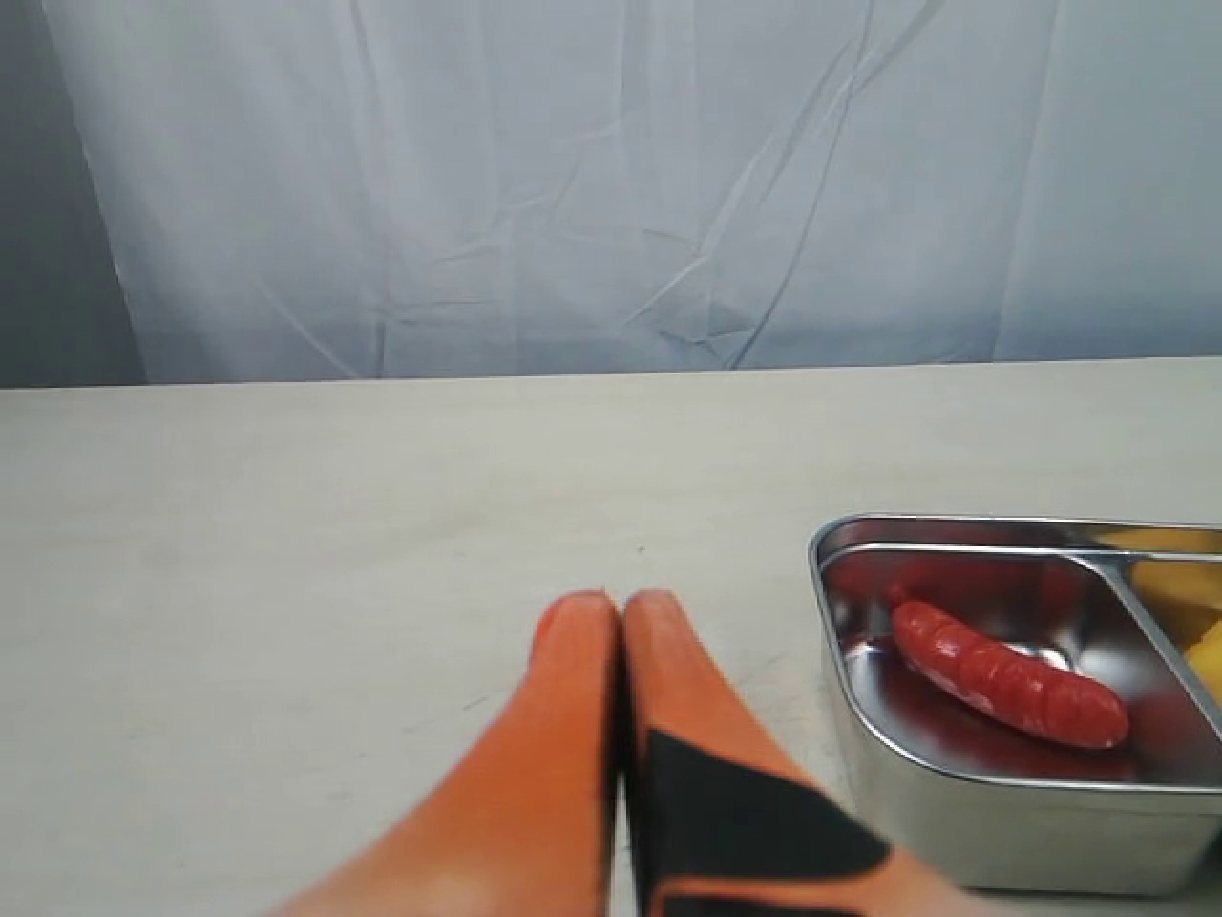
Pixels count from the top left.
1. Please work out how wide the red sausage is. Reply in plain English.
Looks like 2.8cm.
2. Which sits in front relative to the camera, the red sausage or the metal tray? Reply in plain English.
Should be the metal tray.
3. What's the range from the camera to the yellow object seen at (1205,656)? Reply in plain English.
39.5cm, roughly.
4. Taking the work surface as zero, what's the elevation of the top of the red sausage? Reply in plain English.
It reaches 2.9cm.
